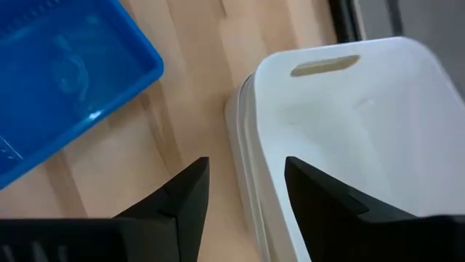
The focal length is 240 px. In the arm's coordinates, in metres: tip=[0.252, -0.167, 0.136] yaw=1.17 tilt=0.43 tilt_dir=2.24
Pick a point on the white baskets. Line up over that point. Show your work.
White baskets: pixel (349, 138)
Where the gripper would land: (211, 150)
Offset right in the picture: about 0.160 m
Offset up in the picture: about 0.012 m
Picture right, in the arm's axes = (cos(yaw), sin(yaw)) = (cos(1.17), sin(1.17)) = (0.390, 0.921)
Picture up, in the arm's axes = (-sin(yaw), cos(yaw)) = (-0.921, 0.390)
Move = offset right * picture right + offset up * picture up = 0.160 * (0.390, 0.921) + 0.012 * (-0.921, 0.390) = (0.051, 0.152) m
Goal = tip + move = (0.252, -0.167) + (0.051, 0.152) = (0.303, -0.015) m
Distance to move = sqrt(0.051^2 + 0.152^2) = 0.160 m
Already lined up (within 0.02 m)? 0.160 >= 0.02, so no
